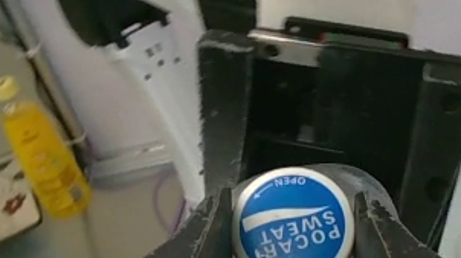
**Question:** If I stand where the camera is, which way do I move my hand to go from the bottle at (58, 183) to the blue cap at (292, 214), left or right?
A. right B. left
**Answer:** A

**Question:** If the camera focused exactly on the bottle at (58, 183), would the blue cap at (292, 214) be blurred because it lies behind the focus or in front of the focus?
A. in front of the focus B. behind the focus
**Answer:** A

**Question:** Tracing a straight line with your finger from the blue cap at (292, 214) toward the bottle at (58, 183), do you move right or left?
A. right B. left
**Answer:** B

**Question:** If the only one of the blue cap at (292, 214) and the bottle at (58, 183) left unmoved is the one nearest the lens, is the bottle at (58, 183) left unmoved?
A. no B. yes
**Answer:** A

